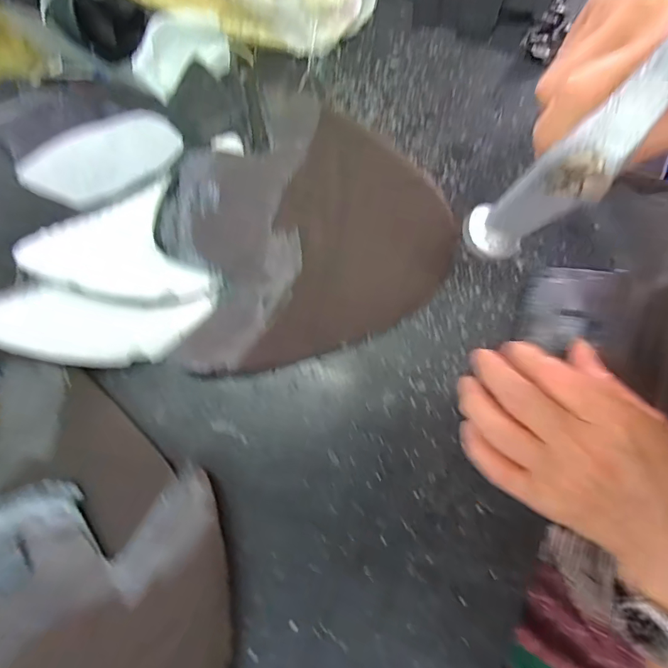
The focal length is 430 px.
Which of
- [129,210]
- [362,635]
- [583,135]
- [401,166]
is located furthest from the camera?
[401,166]

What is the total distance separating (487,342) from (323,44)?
0.824 ft

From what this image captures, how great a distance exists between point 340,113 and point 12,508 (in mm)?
324

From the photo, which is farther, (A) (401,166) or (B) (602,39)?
(A) (401,166)

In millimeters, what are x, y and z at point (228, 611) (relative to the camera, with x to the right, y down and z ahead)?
(-56, 147, 234)

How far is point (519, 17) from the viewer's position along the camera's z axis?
1.031 ft

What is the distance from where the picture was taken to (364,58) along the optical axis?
320 millimetres

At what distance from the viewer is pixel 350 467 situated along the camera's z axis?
0.834ft

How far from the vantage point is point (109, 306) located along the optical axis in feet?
0.85

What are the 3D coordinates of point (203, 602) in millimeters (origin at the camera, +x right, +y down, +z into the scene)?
(-69, 140, 232)

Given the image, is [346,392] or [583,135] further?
[346,392]

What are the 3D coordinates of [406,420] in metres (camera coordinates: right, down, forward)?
(0.043, 0.051, 0.259)

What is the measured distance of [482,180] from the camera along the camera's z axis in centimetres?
29.3

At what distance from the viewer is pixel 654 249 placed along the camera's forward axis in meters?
0.27

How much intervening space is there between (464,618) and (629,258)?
23.6cm

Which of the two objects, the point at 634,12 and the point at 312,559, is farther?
the point at 312,559

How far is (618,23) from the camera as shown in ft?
0.54

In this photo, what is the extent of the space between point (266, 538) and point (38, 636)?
0.402 ft

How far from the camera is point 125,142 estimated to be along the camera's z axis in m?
0.28

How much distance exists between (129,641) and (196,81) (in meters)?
0.35

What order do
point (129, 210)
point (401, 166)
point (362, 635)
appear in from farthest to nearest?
1. point (401, 166)
2. point (129, 210)
3. point (362, 635)

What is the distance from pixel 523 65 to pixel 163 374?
335 mm

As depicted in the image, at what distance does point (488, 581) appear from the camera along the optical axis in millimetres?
238
